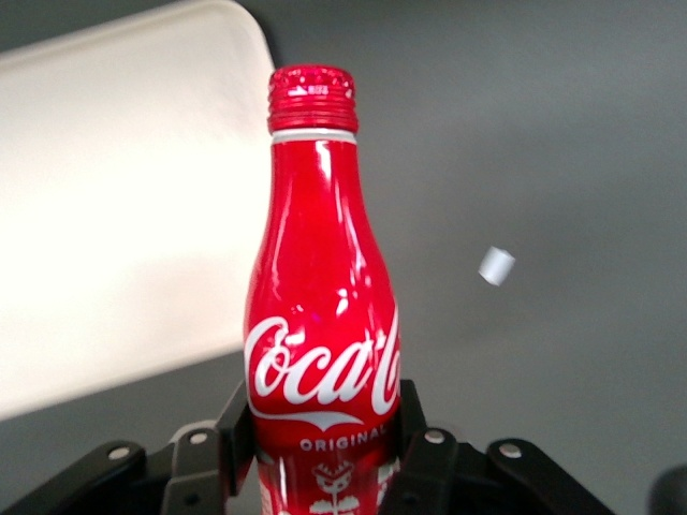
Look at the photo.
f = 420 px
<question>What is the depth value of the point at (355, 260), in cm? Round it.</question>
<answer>12 cm</answer>
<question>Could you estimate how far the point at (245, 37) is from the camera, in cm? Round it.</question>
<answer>31 cm</answer>
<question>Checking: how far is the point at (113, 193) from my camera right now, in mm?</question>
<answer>332 mm</answer>
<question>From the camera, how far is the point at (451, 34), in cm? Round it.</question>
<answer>32 cm</answer>
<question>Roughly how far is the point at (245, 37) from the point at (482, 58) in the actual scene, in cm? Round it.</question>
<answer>19 cm</answer>
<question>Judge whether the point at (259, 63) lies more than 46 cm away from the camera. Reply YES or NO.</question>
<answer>NO</answer>
